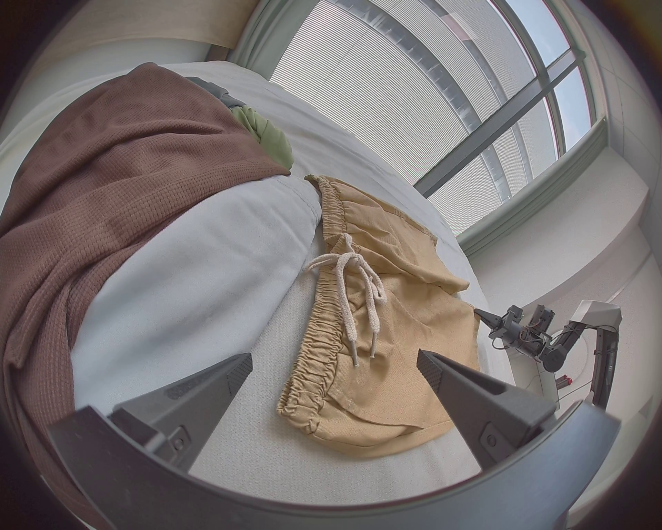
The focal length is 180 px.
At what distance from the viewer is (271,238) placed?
0.140 m

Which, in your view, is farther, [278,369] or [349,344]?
[349,344]

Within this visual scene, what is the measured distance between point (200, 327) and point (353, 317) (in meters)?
0.117

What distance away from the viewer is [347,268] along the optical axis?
17.6cm

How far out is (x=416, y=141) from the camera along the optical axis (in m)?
1.062

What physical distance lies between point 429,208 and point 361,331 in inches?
46.83

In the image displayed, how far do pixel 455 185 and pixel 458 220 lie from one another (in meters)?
0.420

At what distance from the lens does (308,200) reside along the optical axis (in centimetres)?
19.8

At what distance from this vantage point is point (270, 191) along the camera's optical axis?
152 mm

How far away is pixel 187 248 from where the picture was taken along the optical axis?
0.083 m

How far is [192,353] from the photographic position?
0.245 feet

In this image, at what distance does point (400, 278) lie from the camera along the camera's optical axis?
9.07 inches

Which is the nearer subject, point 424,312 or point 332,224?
point 332,224

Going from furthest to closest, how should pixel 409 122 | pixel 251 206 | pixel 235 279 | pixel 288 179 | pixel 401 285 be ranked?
pixel 409 122 > pixel 401 285 > pixel 288 179 > pixel 251 206 > pixel 235 279

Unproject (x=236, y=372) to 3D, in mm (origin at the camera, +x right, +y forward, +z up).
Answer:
(-47, 74, -53)

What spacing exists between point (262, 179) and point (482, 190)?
187.5 centimetres

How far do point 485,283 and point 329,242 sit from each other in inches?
83.72

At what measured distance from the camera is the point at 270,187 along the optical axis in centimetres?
15.4

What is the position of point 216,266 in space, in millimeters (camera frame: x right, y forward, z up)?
(-69, 97, 0)

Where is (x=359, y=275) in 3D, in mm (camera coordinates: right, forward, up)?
(30, 180, -10)

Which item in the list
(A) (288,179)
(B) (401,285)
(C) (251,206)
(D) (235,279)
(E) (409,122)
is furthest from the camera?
(E) (409,122)

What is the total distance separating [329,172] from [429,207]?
1057 millimetres
